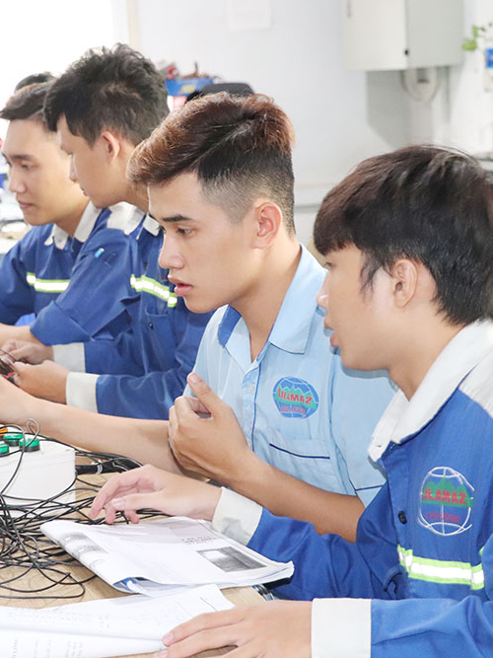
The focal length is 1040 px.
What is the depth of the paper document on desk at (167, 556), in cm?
126.8
